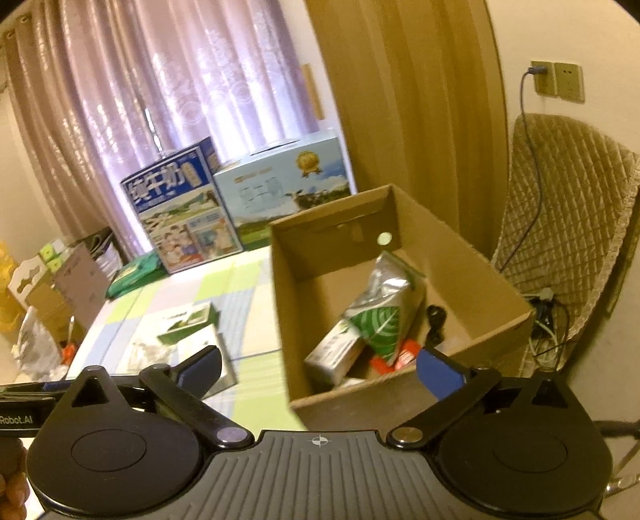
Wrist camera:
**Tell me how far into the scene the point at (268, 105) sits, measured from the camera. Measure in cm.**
130.0

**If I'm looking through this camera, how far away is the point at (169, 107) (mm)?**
1241

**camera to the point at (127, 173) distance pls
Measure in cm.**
138.5

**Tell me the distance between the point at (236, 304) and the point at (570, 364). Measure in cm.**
83.4

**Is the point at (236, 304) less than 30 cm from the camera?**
no

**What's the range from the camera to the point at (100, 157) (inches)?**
50.7

